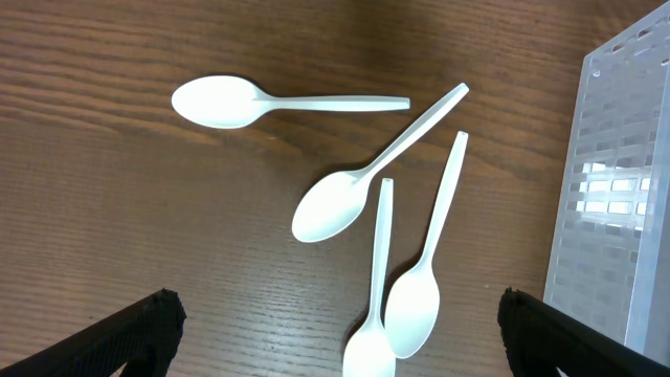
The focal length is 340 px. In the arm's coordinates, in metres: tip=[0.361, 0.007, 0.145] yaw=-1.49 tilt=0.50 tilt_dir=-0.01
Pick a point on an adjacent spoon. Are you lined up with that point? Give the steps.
Adjacent spoon: at (412, 305)
Going straight down, the gripper lands at: (325, 244)
Error right in the picture ≈ 0.064 m
Error up in the picture ≈ -0.042 m
Picture right, in the arm's axes = (cos(yaw), sin(yaw)) = (cos(-1.49), sin(-1.49)) = (0.081, -0.997)
Picture up, in the arm's axes = (-sin(yaw), cos(yaw)) = (0.997, 0.081)
Move = error right × picture right + error up × picture up = 0.064 × (0.081, -0.997) + (-0.042) × (0.997, 0.081) = (-0.037, -0.067) m
Goal = tip + move = (0.361, 0.007) + (-0.037, -0.067) = (0.324, -0.060) m
Distance to move = √((-0.037)² + (-0.067)²) = 0.077 m
Lined up (within 0.02 m)? 0.077 ≥ 0.02, so no
